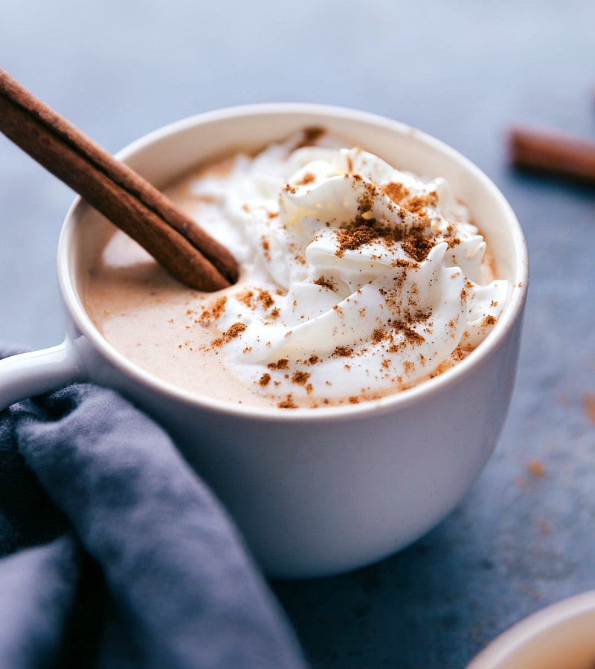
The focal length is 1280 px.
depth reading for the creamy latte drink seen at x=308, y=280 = 26.5cm.
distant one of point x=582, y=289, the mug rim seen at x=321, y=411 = Point x=582, y=289.
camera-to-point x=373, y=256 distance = 26.0cm.
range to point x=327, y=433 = 23.3cm.
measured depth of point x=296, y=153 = 29.8cm.
